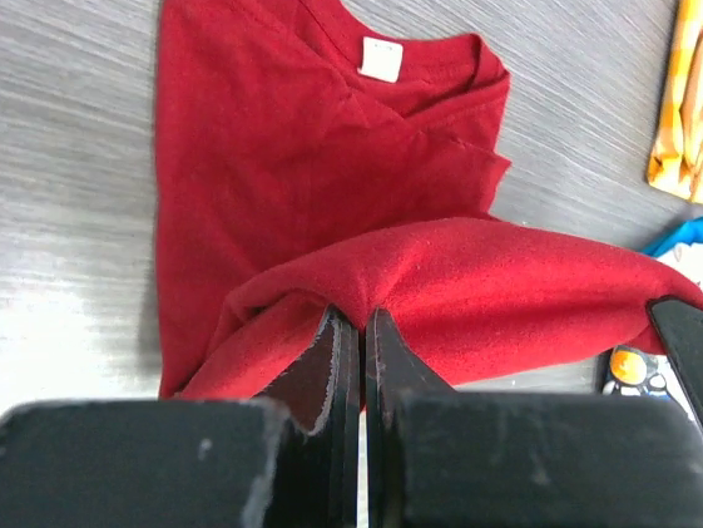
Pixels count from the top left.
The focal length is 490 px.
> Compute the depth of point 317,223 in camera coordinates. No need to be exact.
approx. 28 cm
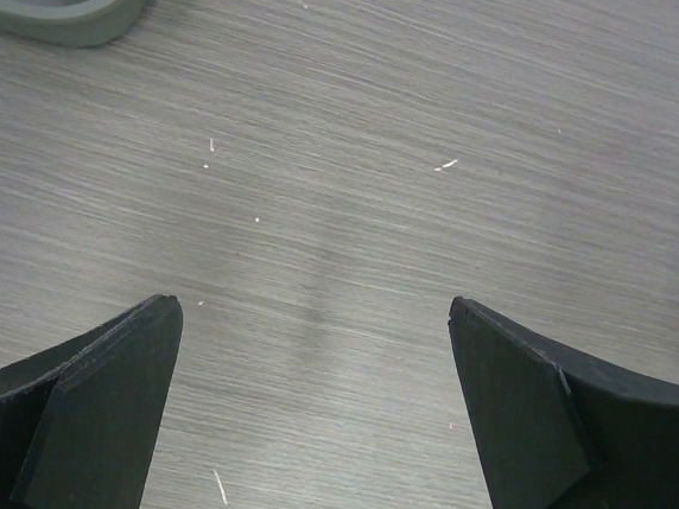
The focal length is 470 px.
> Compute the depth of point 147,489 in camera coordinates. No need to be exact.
approx. 30 cm
